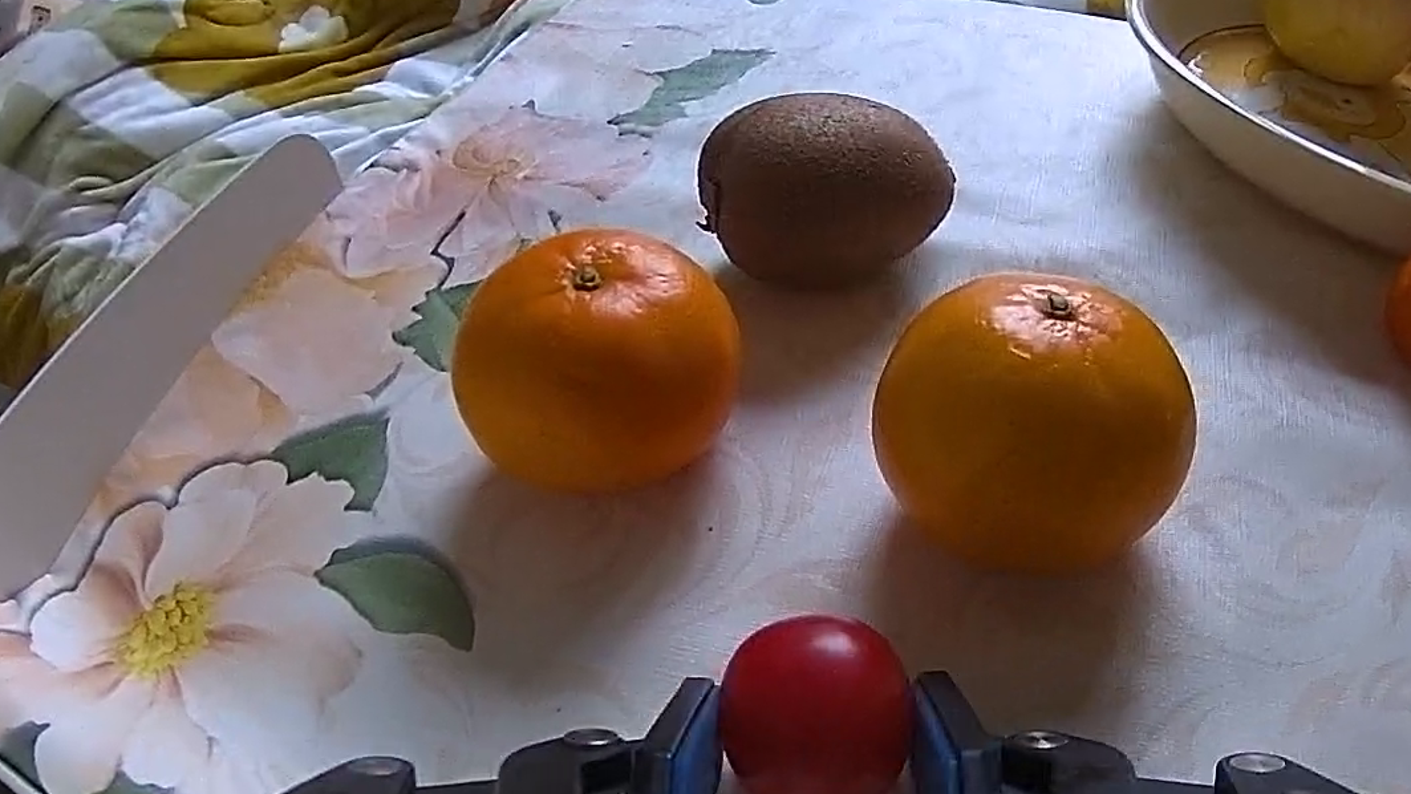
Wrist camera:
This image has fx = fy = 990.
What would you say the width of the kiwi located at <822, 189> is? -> approximately 63 mm
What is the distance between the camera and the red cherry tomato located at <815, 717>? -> approximately 134 mm
